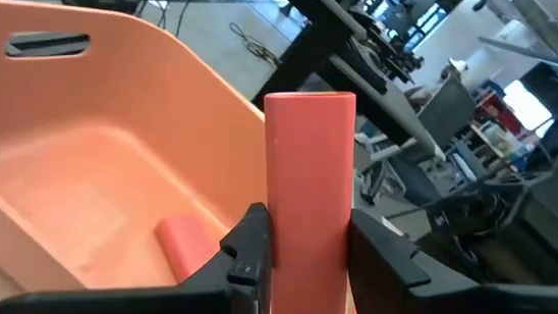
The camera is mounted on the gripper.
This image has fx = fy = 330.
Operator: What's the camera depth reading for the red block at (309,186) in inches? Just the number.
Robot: 3.6
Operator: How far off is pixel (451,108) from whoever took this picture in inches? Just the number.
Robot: 80.2
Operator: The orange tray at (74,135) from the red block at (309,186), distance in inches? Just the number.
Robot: 7.0
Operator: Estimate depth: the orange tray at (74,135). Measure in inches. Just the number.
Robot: 8.1
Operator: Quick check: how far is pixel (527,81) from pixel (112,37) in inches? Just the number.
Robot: 223.3
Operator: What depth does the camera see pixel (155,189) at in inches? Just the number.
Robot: 8.6
